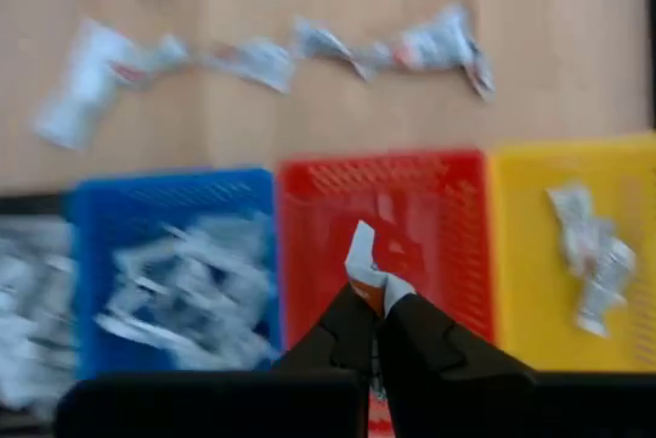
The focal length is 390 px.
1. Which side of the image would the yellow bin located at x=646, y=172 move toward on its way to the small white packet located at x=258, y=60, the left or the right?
Left
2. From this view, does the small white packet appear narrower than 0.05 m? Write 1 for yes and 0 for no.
1
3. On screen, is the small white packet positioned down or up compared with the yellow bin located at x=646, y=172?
Up
